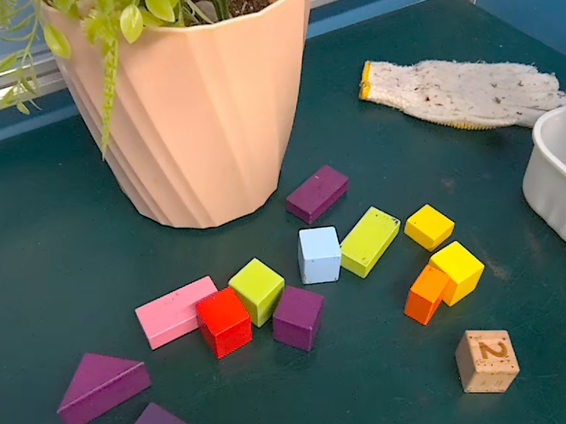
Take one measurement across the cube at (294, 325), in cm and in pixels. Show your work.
Real span: about 3.8 cm
Edge pixels: (288, 345), (306, 291)
Span in the image = sqrt((306 - 288)^2 + (345 - 291)^2) = 57 px
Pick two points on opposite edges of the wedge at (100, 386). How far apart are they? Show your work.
Real span: about 3.6 cm
Edge pixels: (83, 357), (113, 408)
Span in the image = sqrt((113 - 83)^2 + (408 - 357)^2) = 59 px
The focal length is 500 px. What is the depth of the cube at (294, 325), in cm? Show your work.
Distance = focal length * real span / span in the image = 500 * 3.8 / 57 = 33.3 cm
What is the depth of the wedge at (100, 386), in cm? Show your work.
Distance = focal length * real span / span in the image = 500 * 3.6 / 59 = 30.5 cm
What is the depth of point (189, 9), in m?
0.303
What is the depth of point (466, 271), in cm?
37.7
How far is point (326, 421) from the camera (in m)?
0.332
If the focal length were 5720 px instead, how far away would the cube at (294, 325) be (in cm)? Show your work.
Distance = focal length * real span / span in the image = 5720 * 3.8 / 57 = 381.3 cm
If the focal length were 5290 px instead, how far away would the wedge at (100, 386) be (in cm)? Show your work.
Distance = focal length * real span / span in the image = 5290 * 3.6 / 59 = 322.8 cm
